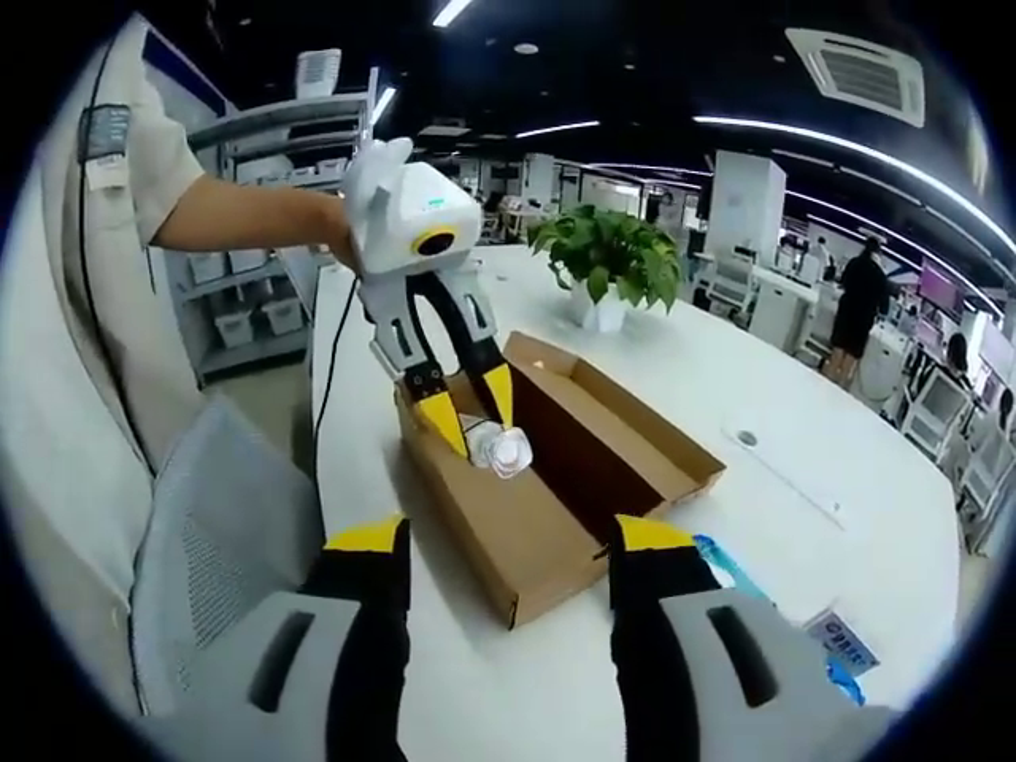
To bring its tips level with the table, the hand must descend 18.8 cm.
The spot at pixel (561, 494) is 0.0 cm above the table.
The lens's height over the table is 30.0 cm.
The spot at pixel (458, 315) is 21.8 cm above the table.
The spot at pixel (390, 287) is 24.2 cm above the table.
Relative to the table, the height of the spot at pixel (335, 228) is 28.2 cm.
